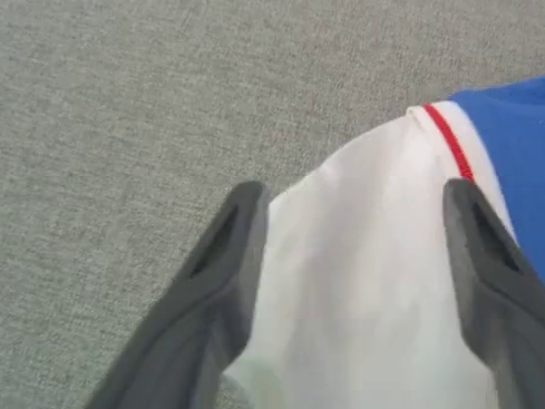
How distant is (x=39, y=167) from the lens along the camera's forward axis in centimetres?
20.1

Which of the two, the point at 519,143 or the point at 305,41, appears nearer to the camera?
the point at 519,143

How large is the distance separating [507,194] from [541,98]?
0.164ft

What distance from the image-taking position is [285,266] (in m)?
0.168

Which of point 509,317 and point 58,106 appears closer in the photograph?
point 509,317

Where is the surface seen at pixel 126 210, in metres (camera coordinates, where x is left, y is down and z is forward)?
(0.047, 0.001, 0.195)

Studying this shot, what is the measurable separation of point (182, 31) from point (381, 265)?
0.414ft

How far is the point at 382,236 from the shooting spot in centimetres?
17.4

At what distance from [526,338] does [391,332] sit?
0.091m

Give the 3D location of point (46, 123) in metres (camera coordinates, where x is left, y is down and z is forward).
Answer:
(0.079, -0.029, 0.208)

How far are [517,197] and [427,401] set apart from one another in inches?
3.01

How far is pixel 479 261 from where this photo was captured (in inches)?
3.41

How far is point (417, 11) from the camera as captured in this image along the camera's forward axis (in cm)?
23.6

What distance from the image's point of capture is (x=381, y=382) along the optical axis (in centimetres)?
16.0

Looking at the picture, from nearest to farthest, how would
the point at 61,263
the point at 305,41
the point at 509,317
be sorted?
the point at 509,317, the point at 61,263, the point at 305,41

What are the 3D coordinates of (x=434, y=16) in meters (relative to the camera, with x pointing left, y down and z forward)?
(-0.072, -0.085, 0.235)

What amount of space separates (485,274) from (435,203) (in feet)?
0.312

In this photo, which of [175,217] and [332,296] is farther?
[175,217]

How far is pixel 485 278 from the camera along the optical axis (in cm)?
8.4

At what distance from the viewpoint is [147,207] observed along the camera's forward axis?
195 millimetres

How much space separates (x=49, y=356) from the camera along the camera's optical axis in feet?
0.595

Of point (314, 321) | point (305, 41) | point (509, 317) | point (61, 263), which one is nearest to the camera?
point (509, 317)

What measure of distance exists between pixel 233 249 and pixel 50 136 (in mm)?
136
